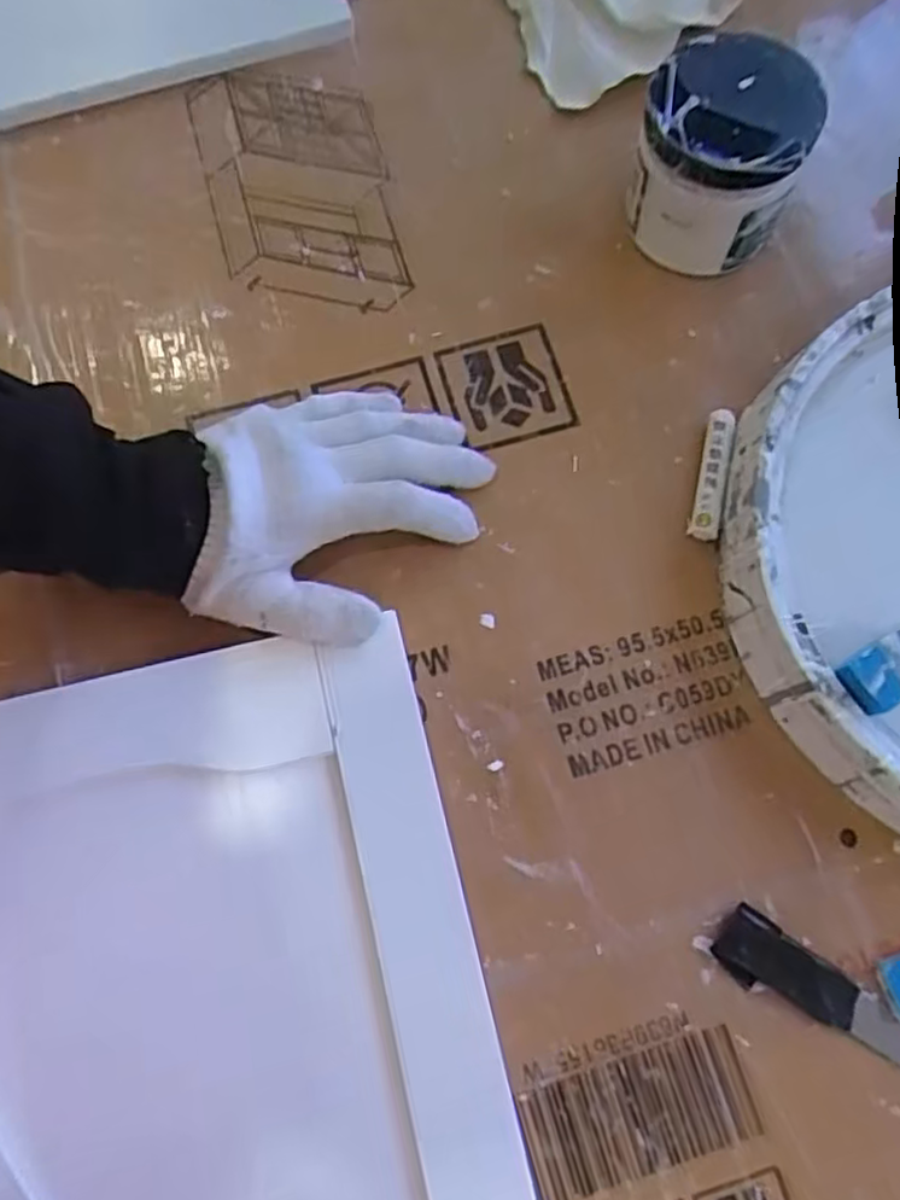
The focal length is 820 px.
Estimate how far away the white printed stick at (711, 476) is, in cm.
40.3
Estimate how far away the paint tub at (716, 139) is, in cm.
41.2
